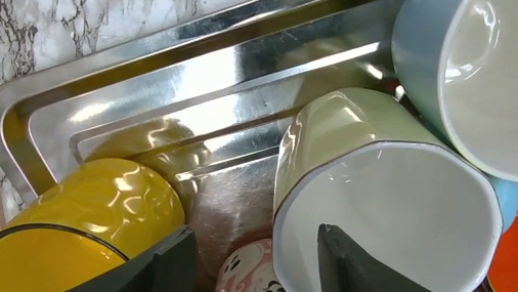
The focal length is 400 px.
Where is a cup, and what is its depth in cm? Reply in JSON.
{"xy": [361, 169], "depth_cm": 23.5}
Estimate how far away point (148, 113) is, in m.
0.239
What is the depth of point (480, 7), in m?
0.206
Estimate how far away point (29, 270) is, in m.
0.221
